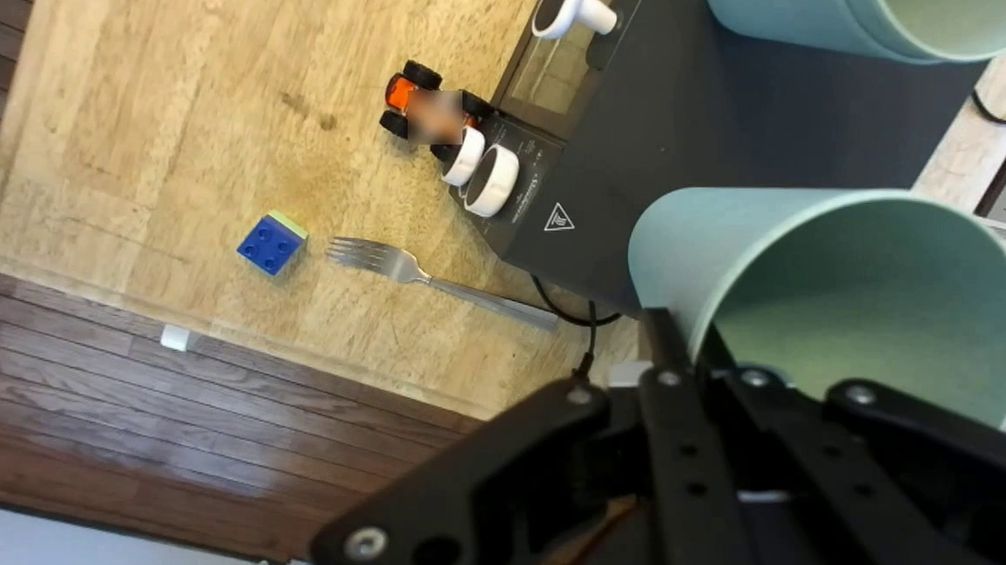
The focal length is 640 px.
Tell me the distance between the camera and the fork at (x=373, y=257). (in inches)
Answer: Looks like 20.5 inches.
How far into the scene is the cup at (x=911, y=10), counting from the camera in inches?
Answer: The depth is 9.7 inches.
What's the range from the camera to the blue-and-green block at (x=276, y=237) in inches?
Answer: Close to 18.4 inches.
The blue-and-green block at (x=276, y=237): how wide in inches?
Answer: Close to 1.3 inches.
